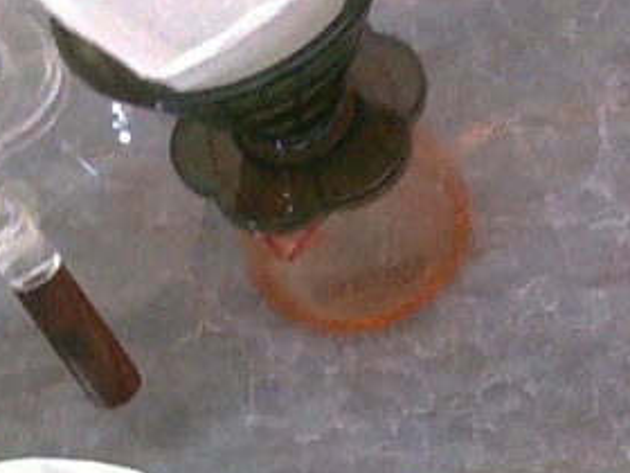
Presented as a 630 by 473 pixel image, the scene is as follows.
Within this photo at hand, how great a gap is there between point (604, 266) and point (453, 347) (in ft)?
0.242

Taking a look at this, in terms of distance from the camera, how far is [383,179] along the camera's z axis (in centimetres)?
30.6

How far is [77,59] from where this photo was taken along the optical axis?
0.894 ft

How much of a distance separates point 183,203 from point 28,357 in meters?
0.102

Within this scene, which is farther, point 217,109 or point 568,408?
point 568,408

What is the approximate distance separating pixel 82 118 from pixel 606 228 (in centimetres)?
28.5

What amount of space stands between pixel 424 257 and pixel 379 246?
22 millimetres

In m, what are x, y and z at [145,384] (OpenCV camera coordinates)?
(-0.075, 0.067, 0.404)

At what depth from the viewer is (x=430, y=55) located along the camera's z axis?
0.453 meters

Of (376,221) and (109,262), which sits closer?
(376,221)

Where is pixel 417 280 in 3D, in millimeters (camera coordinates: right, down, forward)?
(45, 19, 386)

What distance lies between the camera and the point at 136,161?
473 mm

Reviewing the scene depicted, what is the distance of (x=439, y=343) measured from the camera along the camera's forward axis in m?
0.370

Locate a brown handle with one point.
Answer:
(79,341)

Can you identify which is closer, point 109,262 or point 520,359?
point 520,359

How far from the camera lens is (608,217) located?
0.376m

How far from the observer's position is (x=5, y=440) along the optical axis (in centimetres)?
41.0

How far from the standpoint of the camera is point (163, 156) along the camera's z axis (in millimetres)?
470
